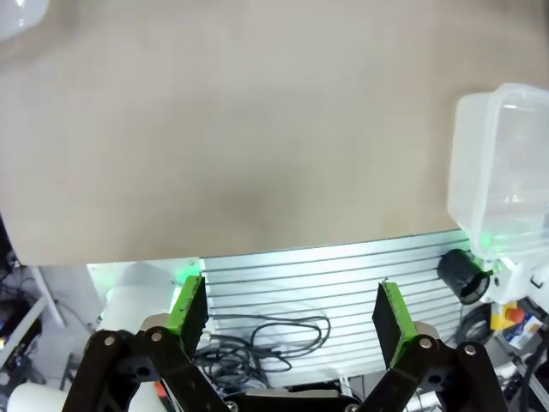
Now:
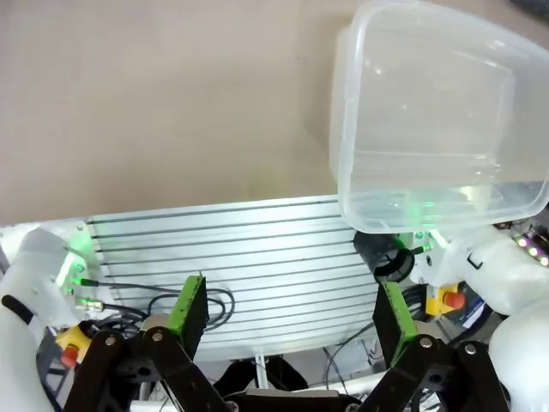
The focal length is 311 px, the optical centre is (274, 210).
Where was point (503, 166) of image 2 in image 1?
out of view
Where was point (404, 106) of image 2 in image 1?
[495, 156]
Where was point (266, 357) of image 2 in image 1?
[349, 378]
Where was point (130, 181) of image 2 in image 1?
[281, 223]
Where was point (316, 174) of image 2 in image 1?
[431, 215]
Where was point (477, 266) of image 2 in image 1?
[538, 286]
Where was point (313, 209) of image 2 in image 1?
[405, 242]
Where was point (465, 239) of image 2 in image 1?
[529, 260]
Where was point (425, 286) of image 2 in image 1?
[491, 304]
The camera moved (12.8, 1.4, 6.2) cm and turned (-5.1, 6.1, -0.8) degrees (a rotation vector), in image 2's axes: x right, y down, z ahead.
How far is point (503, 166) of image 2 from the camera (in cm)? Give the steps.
Match in image 1: out of view, so can't triangulate
Depth by eye ≈ 39.2 cm
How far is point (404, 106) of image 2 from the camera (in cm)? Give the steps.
Match in image 1: (495, 156)
Lens distortion: too large to triangulate
Depth by eye ≈ 32.8 cm
